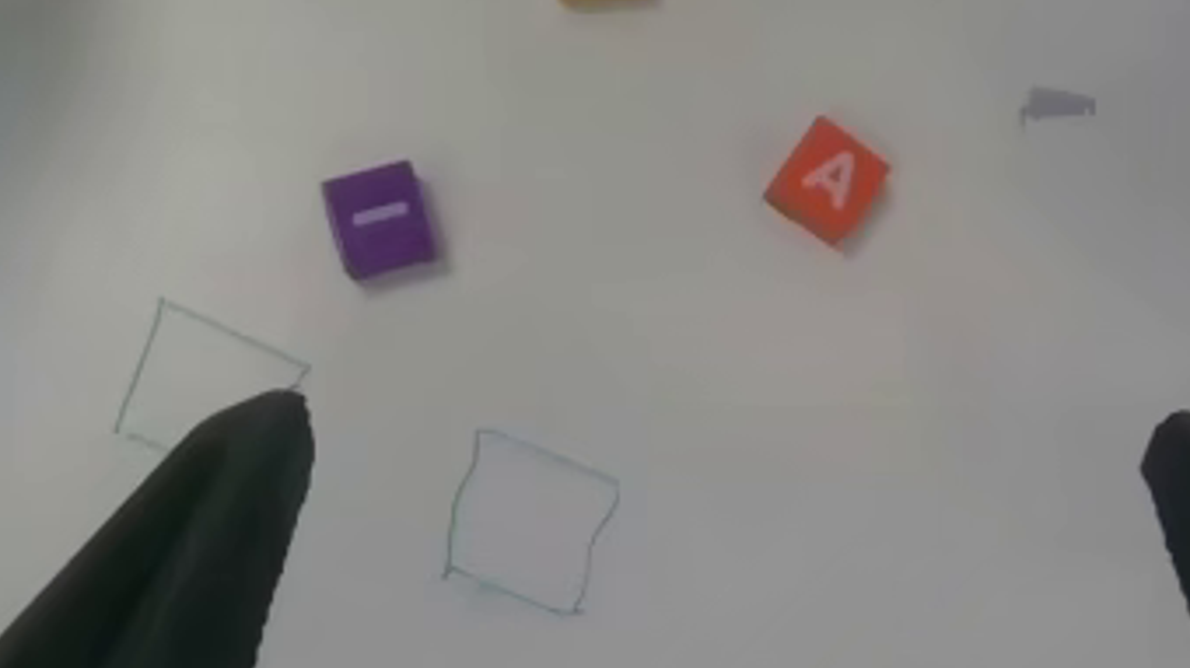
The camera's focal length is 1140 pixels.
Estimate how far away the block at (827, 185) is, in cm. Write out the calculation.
Physical size ~ 3.2 cm
Endpoints: (802, 222), (858, 142)
Size in pixels = sqrt((858 - 802)**2 + (222 - 142)**2) = 98 px
Depth = focal length * physical size / size in pixels = 1140 * 3.2 / 98 = 37.2 cm
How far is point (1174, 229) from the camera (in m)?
0.401
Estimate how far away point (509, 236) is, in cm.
37.9
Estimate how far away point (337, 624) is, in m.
0.369
